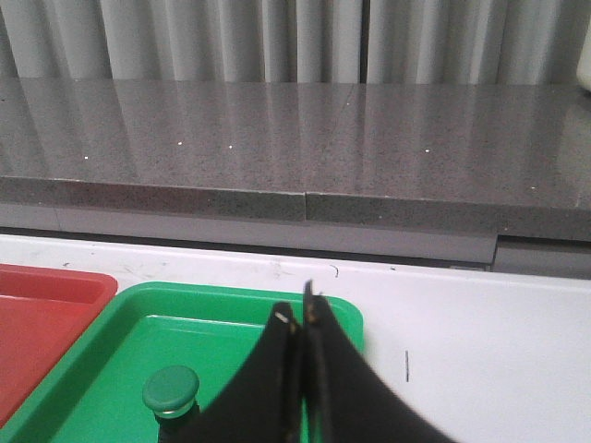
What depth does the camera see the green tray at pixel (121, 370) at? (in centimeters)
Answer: 42.2
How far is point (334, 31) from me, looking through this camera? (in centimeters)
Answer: 100.4
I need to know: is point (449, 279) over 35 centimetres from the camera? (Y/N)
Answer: Y
